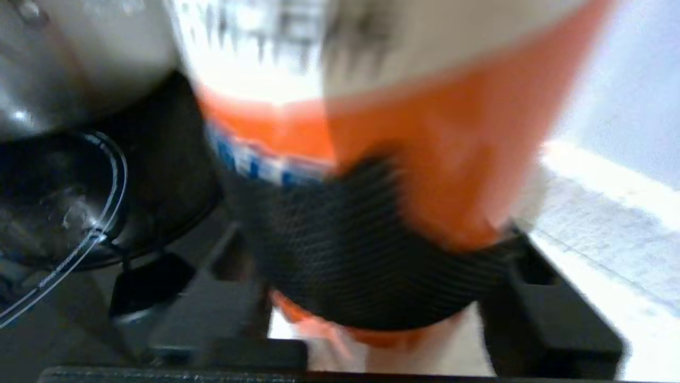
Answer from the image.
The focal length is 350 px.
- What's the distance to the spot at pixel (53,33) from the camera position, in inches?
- Approximately 8.1 inches.
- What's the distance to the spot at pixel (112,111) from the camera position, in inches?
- Approximately 10.5 inches.
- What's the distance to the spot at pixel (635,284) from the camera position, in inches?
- Approximately 6.1 inches.
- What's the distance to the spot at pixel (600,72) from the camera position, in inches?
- Approximately 6.7 inches.
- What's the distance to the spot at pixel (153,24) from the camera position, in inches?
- Approximately 9.9 inches.
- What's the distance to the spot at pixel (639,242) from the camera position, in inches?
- Approximately 6.5 inches.
